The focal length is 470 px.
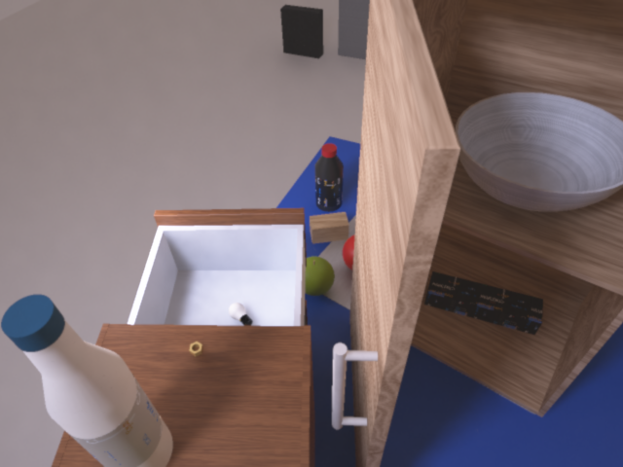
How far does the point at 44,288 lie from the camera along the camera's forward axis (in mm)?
2002

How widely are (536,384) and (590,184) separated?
329mm

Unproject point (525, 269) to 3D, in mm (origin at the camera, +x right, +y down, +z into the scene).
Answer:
(378, 65, 865)

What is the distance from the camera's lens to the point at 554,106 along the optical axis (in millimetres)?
634

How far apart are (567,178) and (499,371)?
321mm

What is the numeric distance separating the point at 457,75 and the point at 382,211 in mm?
445

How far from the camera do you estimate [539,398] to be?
73.0 centimetres

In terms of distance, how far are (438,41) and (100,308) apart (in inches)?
70.28

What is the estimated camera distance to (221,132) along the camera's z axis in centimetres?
278.2

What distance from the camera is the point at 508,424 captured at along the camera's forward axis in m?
0.713

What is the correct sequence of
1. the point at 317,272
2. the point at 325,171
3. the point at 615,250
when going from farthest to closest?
the point at 325,171
the point at 317,272
the point at 615,250

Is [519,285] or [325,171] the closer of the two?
[519,285]

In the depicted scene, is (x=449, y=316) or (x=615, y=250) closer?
(x=615, y=250)

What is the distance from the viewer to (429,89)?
22.7 cm

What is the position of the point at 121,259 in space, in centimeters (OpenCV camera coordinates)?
(-89.2, 12.1, 211.1)

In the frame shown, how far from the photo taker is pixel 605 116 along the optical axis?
0.598 meters

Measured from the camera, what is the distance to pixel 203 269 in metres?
0.737
